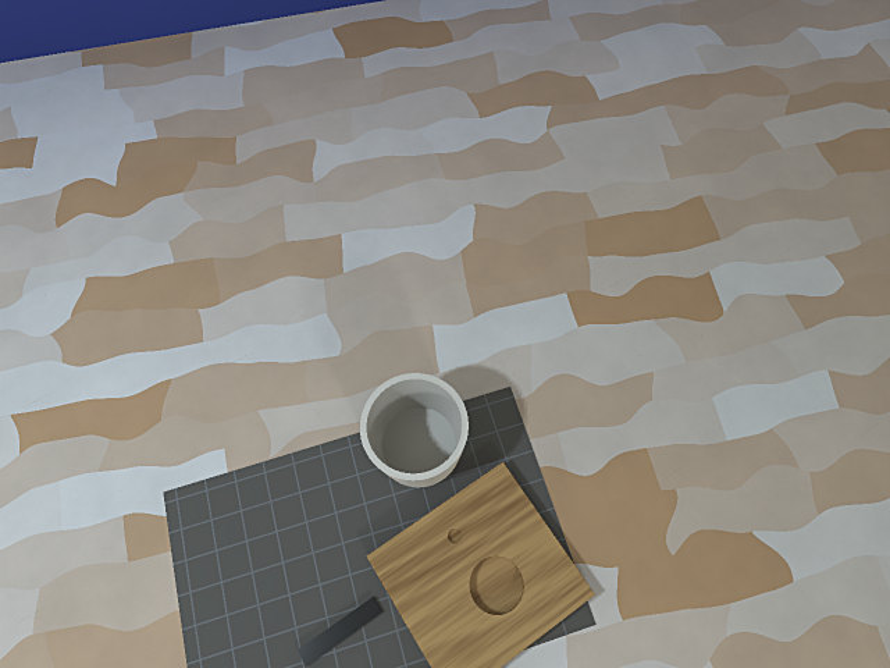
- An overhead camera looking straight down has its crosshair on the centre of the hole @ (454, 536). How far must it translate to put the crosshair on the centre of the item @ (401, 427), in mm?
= 82
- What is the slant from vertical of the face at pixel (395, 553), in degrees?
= 90
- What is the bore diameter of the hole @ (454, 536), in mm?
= 12
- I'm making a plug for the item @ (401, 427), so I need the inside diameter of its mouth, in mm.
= 72
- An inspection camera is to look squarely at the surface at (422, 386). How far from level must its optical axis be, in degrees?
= 4
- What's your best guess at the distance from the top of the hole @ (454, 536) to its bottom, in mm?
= 4
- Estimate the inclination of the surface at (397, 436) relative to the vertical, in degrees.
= 90
